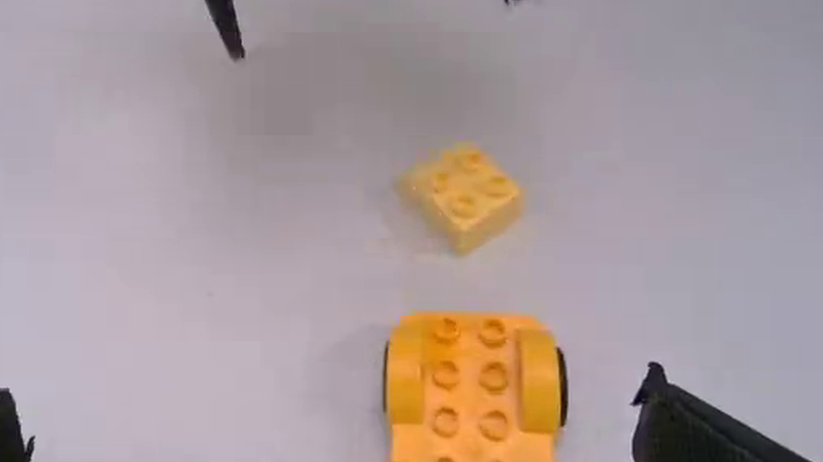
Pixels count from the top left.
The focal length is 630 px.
From the fingertips, how far forward (along the gripper axis) is the yellow two-stud block seen at <461, 190>? Tell me briefly.
Answer: That'd be 6.6 inches.
Is the yellow two-stud block seen at <461, 190> further left than the gripper is? Write 1 for yes and 0 for no.
Answer: 0
